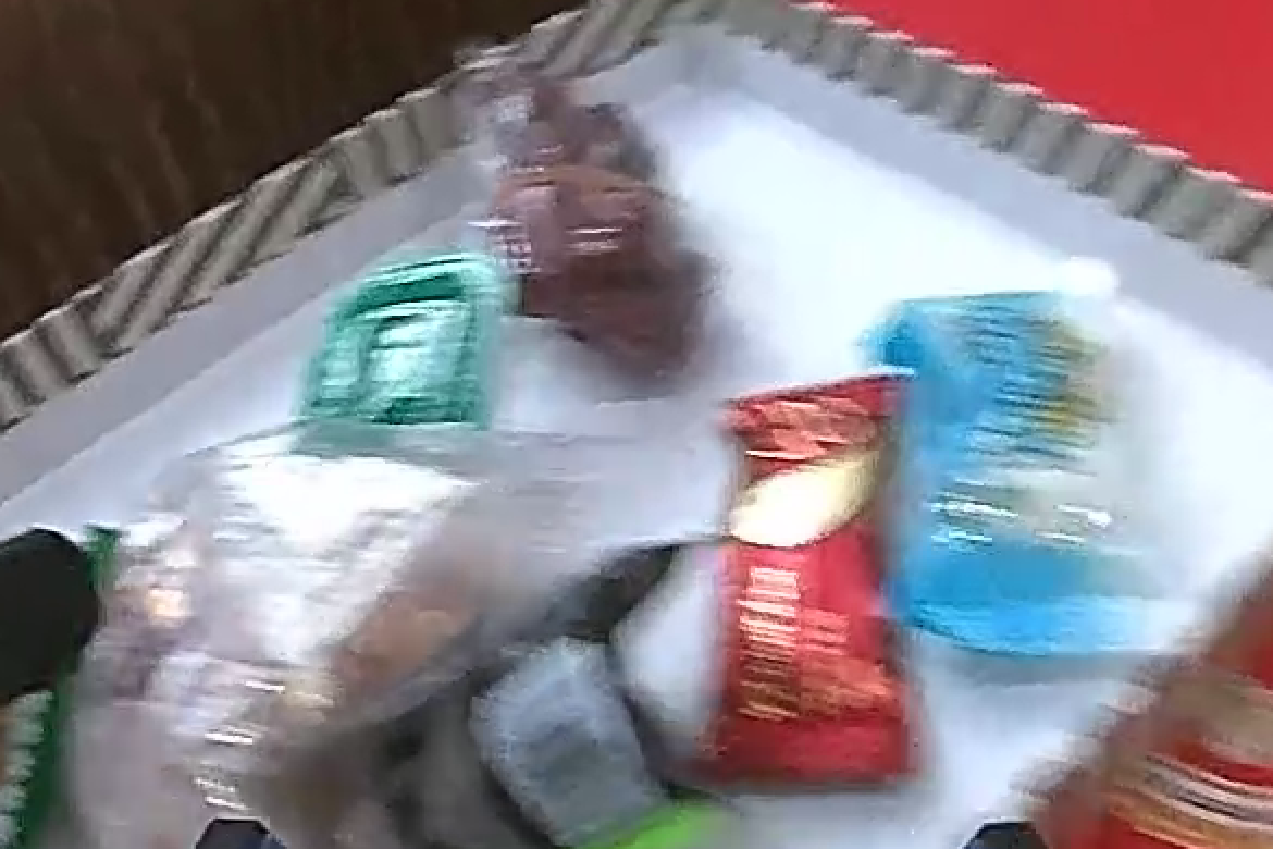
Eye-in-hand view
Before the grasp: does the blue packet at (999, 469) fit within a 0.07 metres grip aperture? Yes.
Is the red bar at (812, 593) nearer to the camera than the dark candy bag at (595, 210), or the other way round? The red bar.
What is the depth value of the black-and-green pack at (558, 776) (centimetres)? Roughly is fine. 18 centimetres.
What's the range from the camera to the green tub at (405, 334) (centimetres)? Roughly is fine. 24 centimetres.
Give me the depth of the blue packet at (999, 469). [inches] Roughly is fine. 8 inches.
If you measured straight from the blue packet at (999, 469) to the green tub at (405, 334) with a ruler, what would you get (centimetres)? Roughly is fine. 11 centimetres.
